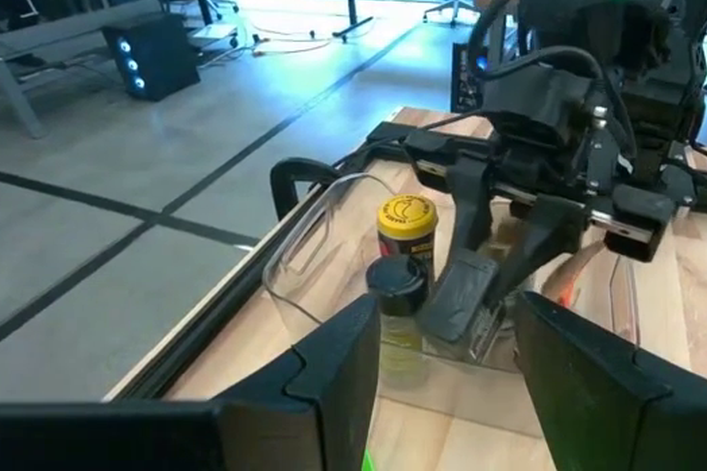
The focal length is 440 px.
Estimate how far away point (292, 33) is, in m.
4.205
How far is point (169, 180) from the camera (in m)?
2.282
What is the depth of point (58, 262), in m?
1.786
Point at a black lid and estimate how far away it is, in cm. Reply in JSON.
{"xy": [398, 270], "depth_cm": 30.8}
